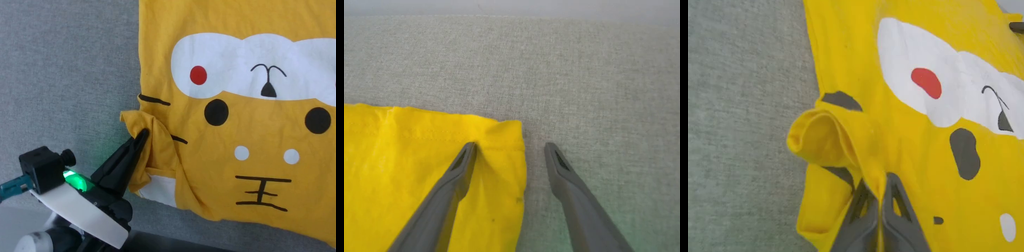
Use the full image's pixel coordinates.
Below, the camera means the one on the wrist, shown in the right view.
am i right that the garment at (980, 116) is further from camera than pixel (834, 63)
Yep
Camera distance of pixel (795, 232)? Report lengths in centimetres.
11.1 centimetres
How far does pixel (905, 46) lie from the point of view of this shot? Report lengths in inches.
7.0 inches
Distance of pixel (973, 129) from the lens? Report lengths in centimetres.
18.0 centimetres
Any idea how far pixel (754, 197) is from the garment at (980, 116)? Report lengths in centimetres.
15.5 centimetres
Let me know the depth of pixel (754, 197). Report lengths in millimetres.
108 millimetres
